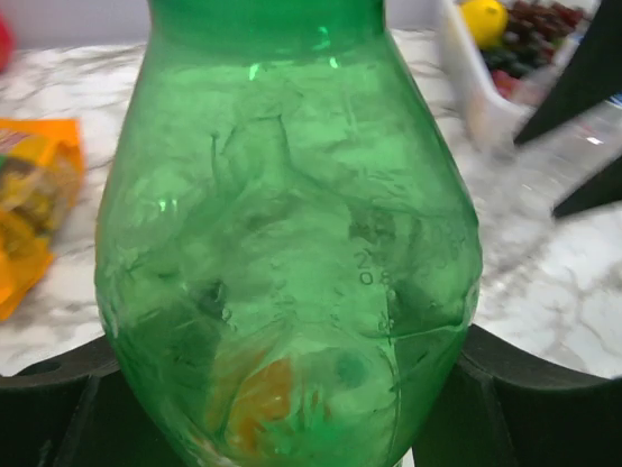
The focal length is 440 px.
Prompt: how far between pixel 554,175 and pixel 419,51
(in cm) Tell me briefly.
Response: Just about 28.8 cm.

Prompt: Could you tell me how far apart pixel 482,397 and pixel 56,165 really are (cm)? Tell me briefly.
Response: Straight line: 42.8 cm.

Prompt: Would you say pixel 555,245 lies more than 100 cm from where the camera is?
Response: no

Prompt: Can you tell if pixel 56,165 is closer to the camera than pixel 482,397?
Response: no

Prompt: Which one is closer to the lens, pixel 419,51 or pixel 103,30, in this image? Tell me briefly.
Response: Should be pixel 103,30.

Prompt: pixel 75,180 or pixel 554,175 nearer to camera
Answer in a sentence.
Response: The closer one is pixel 75,180.

